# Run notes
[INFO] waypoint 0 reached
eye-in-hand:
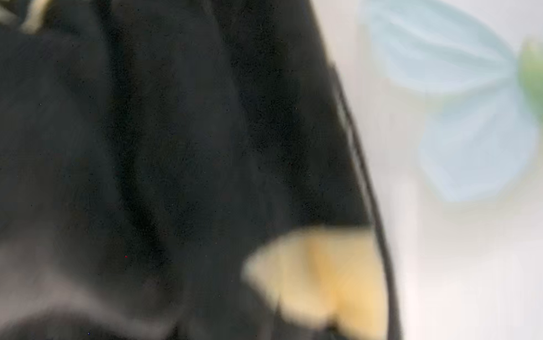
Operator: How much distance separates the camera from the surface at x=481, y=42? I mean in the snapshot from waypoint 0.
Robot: 16.6 centimeters.
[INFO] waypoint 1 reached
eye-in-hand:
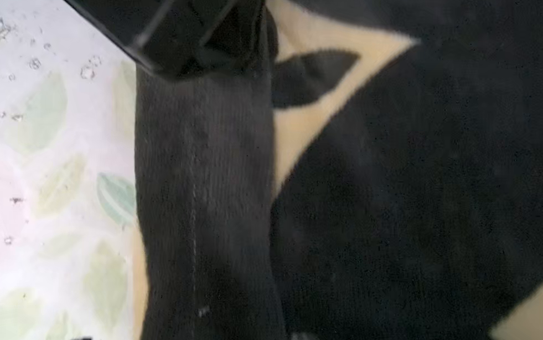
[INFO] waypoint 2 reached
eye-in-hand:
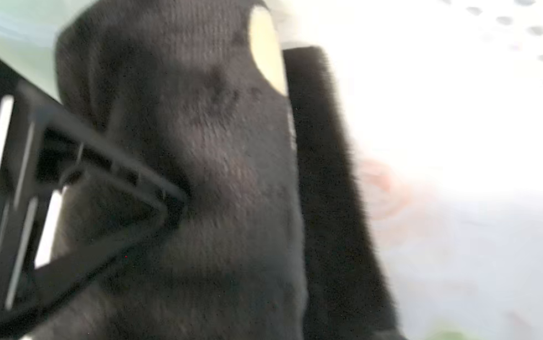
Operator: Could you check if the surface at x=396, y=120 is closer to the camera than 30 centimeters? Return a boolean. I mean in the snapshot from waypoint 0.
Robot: True
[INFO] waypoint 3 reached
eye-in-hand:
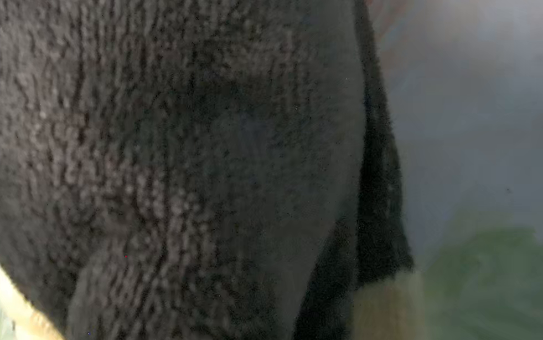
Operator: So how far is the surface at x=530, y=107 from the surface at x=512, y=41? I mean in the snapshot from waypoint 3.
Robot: 1.6 centimeters.
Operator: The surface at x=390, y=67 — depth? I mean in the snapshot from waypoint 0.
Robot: 16.7 centimeters.
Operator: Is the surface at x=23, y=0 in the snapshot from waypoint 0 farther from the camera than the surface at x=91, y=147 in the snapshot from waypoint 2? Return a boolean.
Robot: True
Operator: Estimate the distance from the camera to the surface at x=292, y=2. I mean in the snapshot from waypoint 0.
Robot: 16.0 centimeters.
